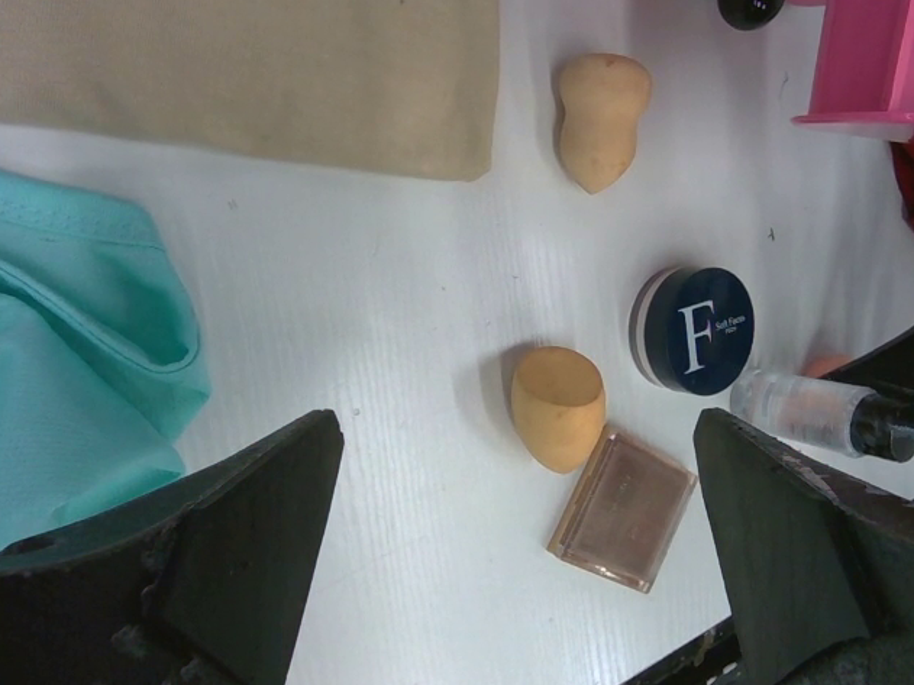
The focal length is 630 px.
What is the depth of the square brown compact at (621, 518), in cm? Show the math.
Actual size ≈ 6.6 cm
Opposite edges: (596, 572), (653, 450)
Size in pixels = sqrt((653 - 596)^2 + (572 - 450)^2) = 135 px
Distance from the camera = focal length * actual size / size in pixels = 630 * 6.6 / 135 = 30.8 cm
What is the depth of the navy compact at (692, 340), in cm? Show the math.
Actual size ≈ 5.9 cm
Opposite edges: (692, 270), (692, 393)
Size in pixels = 393 - 270 = 123 px
Distance from the camera = focal length * actual size / size in pixels = 630 * 5.9 / 123 = 30.2 cm
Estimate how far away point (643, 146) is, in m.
0.305
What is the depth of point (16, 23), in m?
0.162
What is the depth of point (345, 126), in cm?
21.5
